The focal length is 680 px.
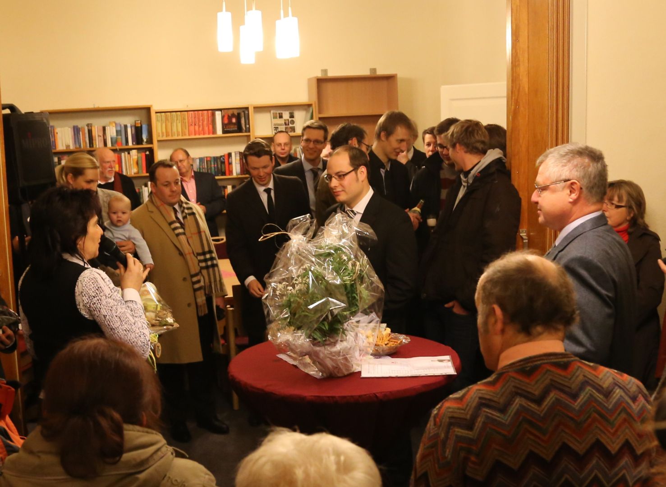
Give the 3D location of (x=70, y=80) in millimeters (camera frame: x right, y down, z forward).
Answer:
(-3077, -1908, 7926)

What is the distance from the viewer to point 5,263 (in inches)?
138

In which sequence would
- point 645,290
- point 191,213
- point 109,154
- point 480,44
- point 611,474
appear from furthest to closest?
1. point 480,44
2. point 109,154
3. point 191,213
4. point 645,290
5. point 611,474

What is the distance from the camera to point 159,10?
26.3 ft

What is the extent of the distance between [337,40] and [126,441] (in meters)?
7.53

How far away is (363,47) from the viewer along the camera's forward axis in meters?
8.42

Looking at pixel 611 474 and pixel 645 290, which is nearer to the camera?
pixel 611 474

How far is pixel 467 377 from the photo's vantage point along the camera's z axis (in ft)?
11.6

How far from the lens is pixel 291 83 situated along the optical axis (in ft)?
27.4

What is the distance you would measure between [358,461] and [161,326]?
1845 mm

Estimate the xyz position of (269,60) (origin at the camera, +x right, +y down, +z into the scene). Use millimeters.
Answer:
(-779, -2246, 8297)

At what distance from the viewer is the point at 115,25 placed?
7.96 metres

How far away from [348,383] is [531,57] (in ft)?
6.85

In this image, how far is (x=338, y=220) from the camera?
2.73 meters

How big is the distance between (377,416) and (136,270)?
3.56 ft

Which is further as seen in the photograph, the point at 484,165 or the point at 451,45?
the point at 451,45

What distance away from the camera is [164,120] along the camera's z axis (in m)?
7.99

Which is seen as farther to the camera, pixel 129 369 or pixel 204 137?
pixel 204 137

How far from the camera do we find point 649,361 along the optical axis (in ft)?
11.3

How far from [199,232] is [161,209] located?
267mm

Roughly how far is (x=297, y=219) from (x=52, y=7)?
6.43 metres

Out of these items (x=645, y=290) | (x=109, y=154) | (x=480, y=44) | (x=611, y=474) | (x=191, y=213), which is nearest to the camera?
(x=611, y=474)

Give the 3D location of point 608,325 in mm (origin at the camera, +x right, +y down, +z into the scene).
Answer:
(890, 265, 2184)
